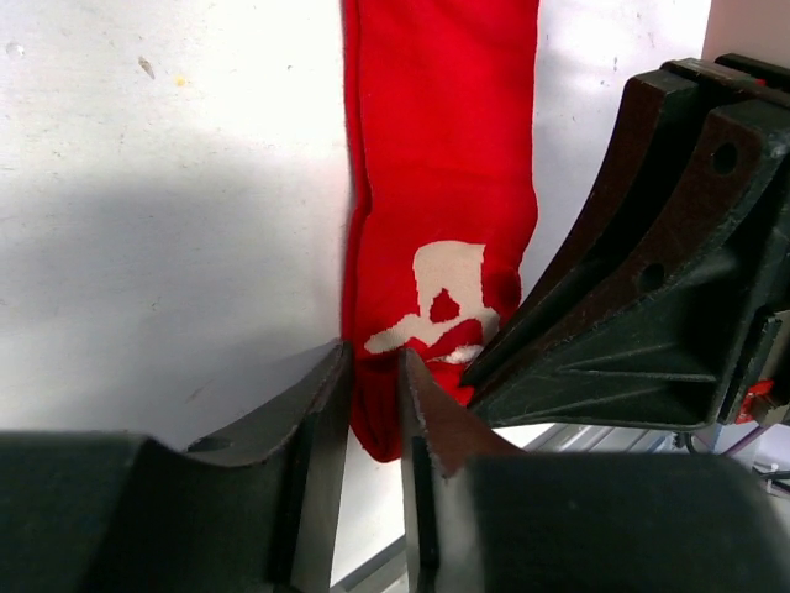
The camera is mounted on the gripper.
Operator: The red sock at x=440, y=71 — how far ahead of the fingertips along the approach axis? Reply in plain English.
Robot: 75mm ahead.
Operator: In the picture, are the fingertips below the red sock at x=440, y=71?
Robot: Yes.
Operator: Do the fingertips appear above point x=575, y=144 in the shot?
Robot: No.
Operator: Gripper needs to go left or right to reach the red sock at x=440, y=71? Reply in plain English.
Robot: It's right for the red sock at x=440, y=71.
